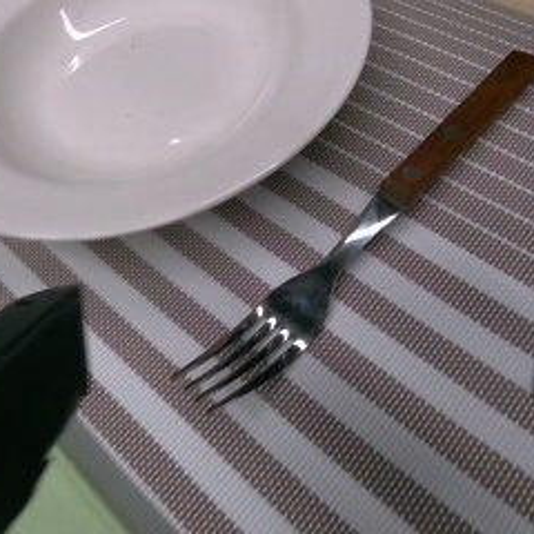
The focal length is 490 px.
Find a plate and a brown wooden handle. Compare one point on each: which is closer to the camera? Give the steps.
Plate: at (94, 114), depth: about 23.3 cm
Brown wooden handle: at (490, 99), depth: about 20.3 cm
Compare the depths: 20.3 < 23.3
Closer to the camera: brown wooden handle
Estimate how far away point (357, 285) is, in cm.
18.1
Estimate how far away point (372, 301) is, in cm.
17.8
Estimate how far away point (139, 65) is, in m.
0.246
